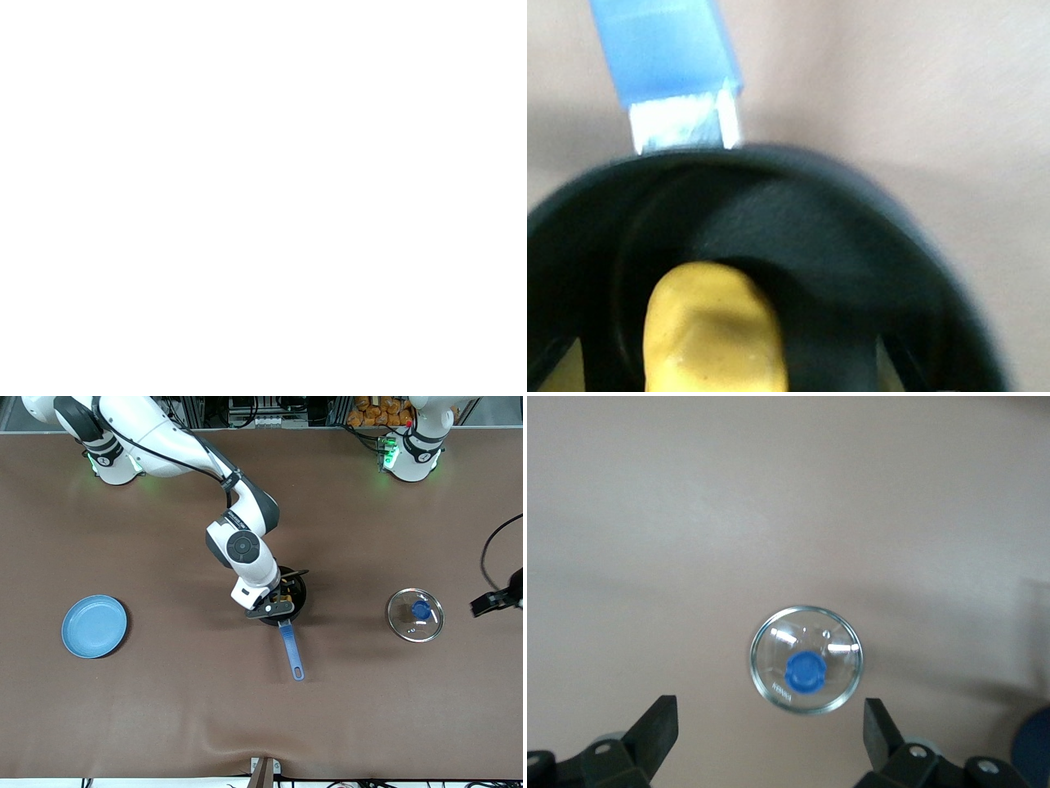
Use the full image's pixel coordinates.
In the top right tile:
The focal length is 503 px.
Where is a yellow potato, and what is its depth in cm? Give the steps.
Pixel: (717, 366)
Edge pixels: (644, 366), (785, 366)
Span in the image = 785 − 644 = 141 px
Real span ≈ 5.2 cm
Distance from the camera = focal length × real span / span in the image = 503 × 5.2 / 141 = 18.6 cm
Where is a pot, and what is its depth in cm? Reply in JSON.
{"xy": [865, 237], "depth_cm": 21.2}
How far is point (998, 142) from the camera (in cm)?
19.7
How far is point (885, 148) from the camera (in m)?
0.207
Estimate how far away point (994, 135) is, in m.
0.197
